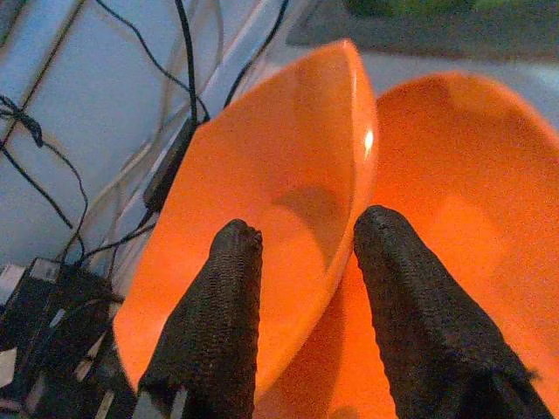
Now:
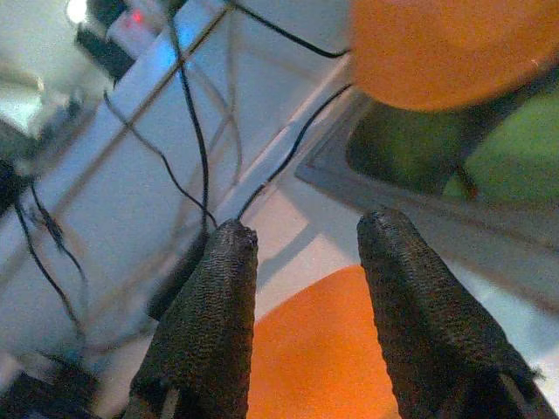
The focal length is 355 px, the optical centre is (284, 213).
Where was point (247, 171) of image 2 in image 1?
[231, 47]
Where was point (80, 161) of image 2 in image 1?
[38, 40]
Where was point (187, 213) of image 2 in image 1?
[172, 98]
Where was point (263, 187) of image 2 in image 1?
[251, 63]
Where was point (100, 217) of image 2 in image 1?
[76, 109]
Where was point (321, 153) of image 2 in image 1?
[316, 11]
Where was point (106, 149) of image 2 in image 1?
[67, 24]
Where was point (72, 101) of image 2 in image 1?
out of view
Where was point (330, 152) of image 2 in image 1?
[327, 8]
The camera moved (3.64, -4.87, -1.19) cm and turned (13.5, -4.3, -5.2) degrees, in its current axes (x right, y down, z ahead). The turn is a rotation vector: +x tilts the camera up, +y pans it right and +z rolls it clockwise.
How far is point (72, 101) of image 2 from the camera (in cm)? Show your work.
Same point in image 1: out of view, so can't triangulate
Depth by eye: about 40.0 cm
